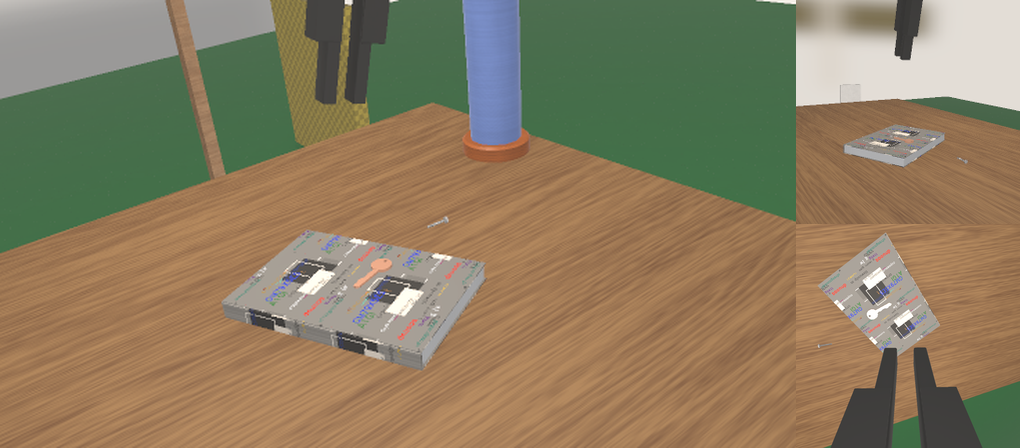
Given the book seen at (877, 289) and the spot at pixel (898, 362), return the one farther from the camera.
The spot at pixel (898, 362), I'd say.
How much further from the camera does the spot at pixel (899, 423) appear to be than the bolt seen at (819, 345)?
142.6 cm.
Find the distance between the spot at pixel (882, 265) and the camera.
The camera is 26.0 cm from the spot at pixel (882, 265).
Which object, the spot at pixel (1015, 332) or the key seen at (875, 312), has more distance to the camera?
The spot at pixel (1015, 332).
